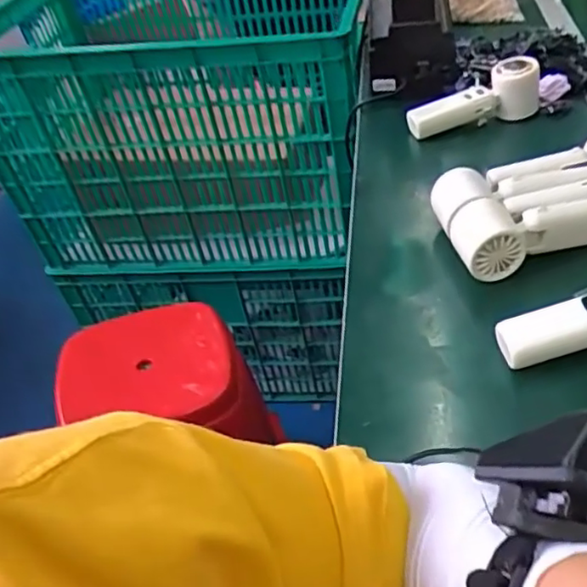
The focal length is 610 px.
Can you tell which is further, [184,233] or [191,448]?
[184,233]

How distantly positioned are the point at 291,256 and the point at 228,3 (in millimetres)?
571

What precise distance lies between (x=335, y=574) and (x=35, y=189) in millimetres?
1139

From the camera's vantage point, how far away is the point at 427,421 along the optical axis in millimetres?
446

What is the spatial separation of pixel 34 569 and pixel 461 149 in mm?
724

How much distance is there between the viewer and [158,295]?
52.87 inches

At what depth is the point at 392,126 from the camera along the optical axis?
82.5 centimetres

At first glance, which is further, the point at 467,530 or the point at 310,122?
the point at 310,122

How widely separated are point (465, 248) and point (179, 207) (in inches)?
30.54

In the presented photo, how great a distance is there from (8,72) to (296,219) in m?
0.489

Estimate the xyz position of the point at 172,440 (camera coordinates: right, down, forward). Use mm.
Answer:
(-45, 56, 233)

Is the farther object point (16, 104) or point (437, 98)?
point (16, 104)

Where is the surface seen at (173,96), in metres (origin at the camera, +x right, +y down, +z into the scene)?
(-0.181, -0.302, 1.075)

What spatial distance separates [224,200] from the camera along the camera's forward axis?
1185 millimetres

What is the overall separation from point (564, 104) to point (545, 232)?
0.334 metres

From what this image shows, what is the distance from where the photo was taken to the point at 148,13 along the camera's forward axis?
160.0 centimetres

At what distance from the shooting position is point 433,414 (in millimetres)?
446

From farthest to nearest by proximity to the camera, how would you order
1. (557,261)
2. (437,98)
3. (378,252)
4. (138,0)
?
(138,0)
(437,98)
(378,252)
(557,261)

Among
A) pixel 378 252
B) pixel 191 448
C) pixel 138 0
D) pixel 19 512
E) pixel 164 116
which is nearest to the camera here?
pixel 19 512

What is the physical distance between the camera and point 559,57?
2.916ft

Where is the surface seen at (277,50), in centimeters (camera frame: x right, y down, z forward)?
(-1.6, -34.3, 97.0)

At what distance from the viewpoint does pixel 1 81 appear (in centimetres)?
109.8

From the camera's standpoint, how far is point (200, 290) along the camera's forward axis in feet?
4.292
